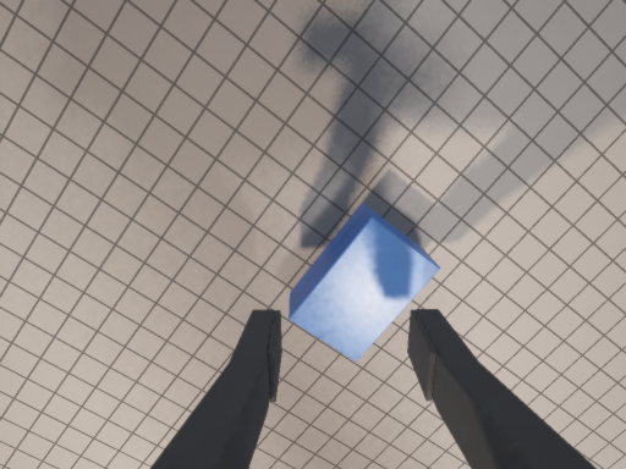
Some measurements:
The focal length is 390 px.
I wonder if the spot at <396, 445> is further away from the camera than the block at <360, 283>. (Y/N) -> Y
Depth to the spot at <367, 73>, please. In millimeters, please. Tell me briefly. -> Roughly 141 millimeters.
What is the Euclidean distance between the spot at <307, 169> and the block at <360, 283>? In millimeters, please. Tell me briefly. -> approx 48 millimeters
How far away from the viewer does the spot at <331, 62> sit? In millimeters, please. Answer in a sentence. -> The spot at <331, 62> sits about 139 millimeters away.
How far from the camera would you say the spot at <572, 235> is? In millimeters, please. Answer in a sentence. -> I'd estimate 163 millimeters.
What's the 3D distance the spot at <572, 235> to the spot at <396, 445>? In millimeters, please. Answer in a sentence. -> It comes to 127 millimeters.
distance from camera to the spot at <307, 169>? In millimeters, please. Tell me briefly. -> Looks like 150 millimeters.
